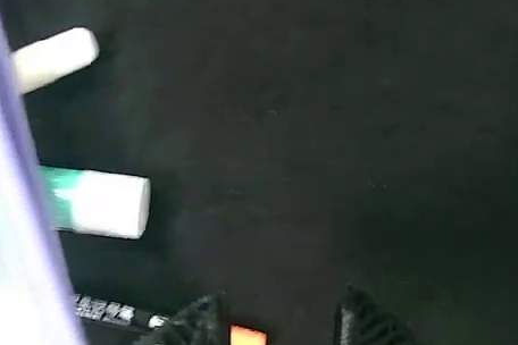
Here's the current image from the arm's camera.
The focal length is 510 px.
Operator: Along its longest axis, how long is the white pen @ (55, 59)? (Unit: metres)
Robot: about 0.029m
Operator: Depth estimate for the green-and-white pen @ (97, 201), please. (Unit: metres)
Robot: about 0.176m
